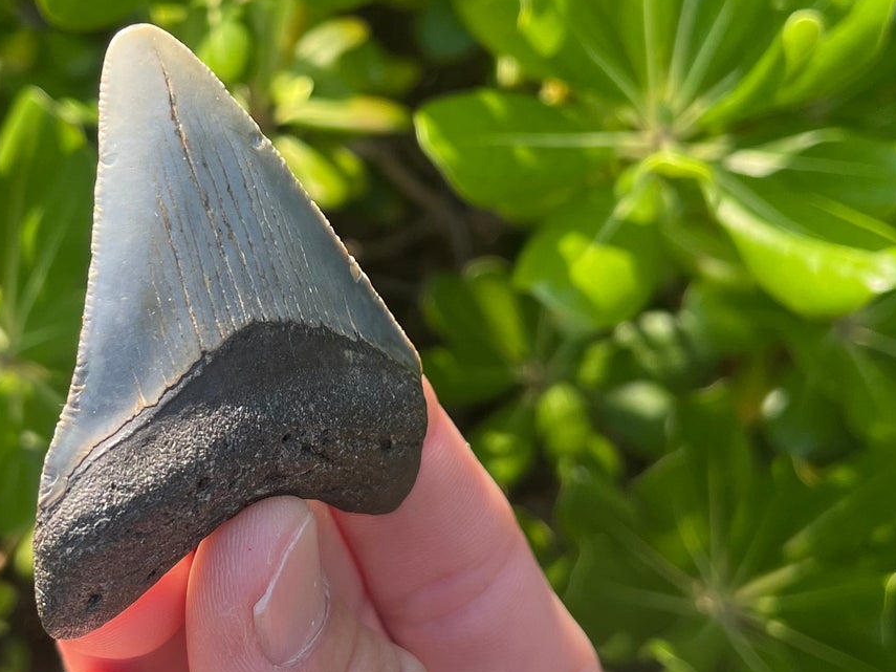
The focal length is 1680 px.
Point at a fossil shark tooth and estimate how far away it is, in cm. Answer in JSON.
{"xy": [208, 348], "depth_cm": 20.9}
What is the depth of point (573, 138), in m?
0.29
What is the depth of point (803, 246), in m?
0.26
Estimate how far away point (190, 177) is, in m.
0.21
